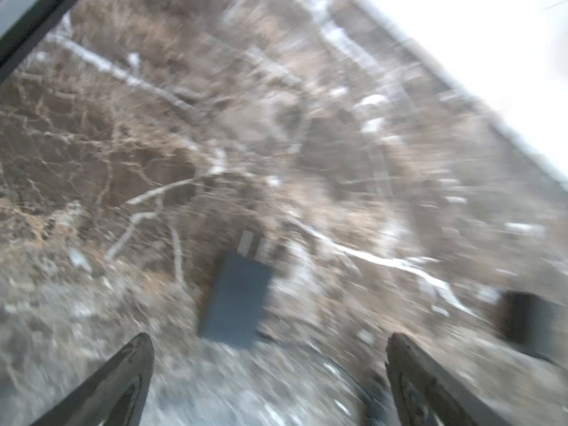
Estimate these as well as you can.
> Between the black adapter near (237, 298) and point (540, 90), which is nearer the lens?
the black adapter near (237, 298)
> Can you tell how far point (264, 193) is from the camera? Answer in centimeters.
17.9 cm
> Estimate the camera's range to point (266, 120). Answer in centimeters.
18.7 cm
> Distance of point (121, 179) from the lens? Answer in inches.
5.8 in
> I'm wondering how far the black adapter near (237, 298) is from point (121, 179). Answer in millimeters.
102 mm
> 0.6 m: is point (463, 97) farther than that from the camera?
no
